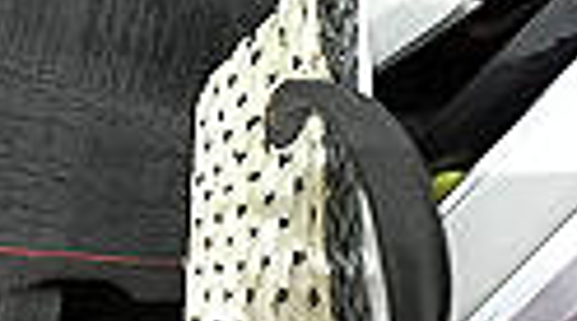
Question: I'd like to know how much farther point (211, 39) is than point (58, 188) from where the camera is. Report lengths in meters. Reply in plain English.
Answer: 0.072 m.

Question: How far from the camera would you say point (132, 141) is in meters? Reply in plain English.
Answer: Its depth is about 0.504 m.

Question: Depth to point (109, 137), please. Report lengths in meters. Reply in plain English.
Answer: That's 0.492 m.

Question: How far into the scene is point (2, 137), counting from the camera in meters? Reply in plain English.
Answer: I'd estimate 0.443 m.

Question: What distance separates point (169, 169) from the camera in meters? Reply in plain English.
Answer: 0.527 m or so.

